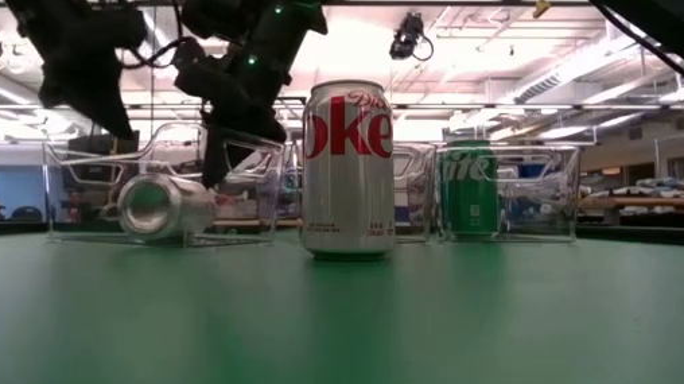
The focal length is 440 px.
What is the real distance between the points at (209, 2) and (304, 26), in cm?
10.4
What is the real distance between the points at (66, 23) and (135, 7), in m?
0.075
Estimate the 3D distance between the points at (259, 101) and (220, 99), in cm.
7.3
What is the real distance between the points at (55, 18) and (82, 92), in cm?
7.1
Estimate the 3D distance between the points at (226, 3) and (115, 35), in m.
0.132
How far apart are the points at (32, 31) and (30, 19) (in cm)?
1.2
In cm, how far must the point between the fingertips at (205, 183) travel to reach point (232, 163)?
3.5
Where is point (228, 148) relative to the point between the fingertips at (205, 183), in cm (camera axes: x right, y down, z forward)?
2.7, -3.6, -1.9
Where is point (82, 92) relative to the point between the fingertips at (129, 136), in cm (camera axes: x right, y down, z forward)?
-3.0, -4.0, -4.2
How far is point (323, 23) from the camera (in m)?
0.455
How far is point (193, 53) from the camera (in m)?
0.445
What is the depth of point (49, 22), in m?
0.410
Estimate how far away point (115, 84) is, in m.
0.443
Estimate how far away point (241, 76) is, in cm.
44.3
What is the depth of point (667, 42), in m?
0.410
